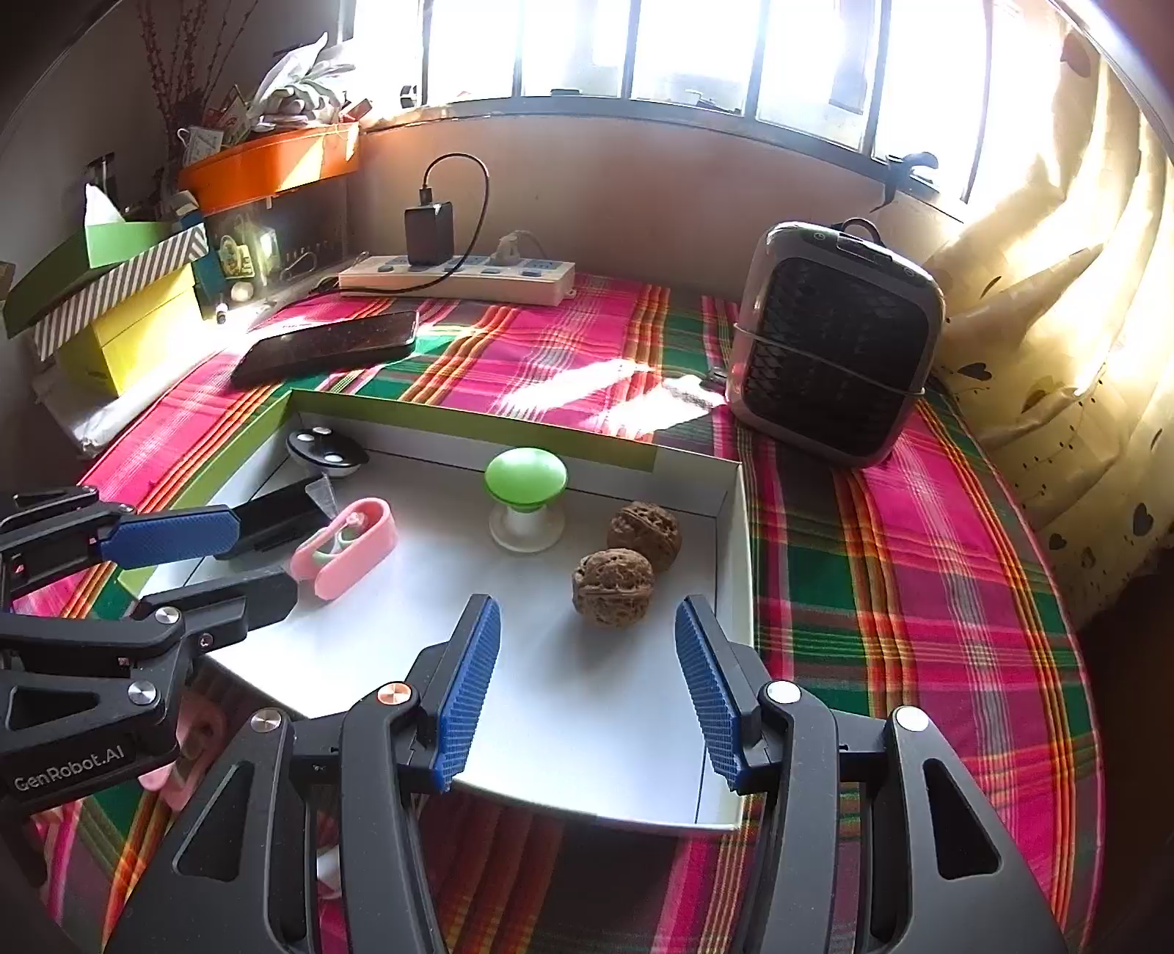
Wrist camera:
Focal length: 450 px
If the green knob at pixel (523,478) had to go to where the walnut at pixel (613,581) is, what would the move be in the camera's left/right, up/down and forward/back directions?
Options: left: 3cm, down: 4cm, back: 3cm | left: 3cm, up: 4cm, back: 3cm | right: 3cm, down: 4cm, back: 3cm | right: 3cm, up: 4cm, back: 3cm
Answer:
right: 3cm, down: 4cm, back: 3cm
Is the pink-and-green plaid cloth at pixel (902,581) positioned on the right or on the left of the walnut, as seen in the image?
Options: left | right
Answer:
right
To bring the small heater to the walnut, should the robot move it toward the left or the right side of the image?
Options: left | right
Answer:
left
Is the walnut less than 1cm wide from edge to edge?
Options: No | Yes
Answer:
No
